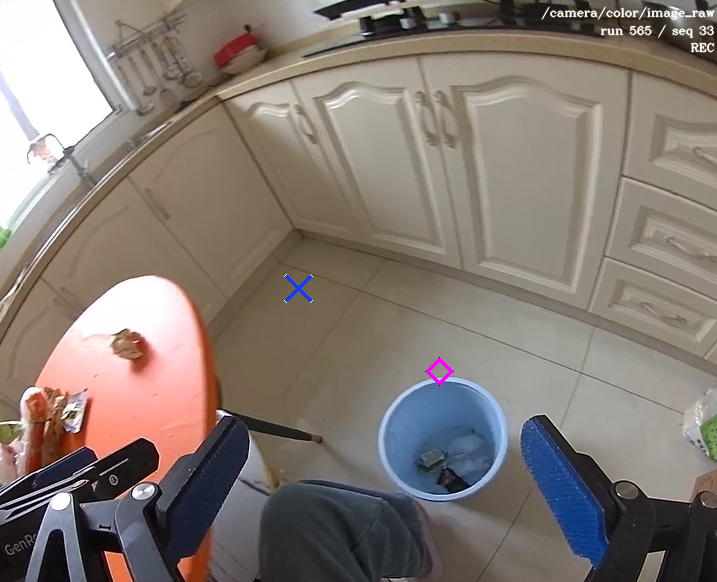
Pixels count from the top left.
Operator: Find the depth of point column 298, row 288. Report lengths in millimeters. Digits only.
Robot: 1343
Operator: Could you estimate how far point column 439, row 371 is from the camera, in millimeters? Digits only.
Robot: 933
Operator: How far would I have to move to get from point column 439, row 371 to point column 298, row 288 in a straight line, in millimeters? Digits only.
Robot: 668
